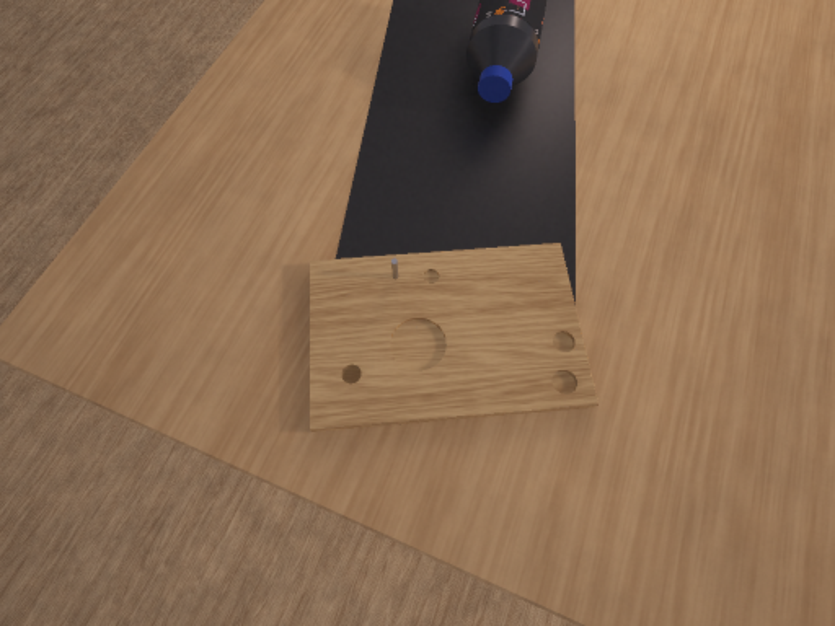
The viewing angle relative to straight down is 23 degrees.
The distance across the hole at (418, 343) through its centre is 4 centimetres.
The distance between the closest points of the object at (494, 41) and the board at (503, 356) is 15 centimetres.
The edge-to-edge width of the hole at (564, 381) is 2 centimetres.
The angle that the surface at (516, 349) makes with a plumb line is 90 degrees.
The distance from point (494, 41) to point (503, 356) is 29 centimetres.
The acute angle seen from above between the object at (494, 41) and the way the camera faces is 12 degrees.
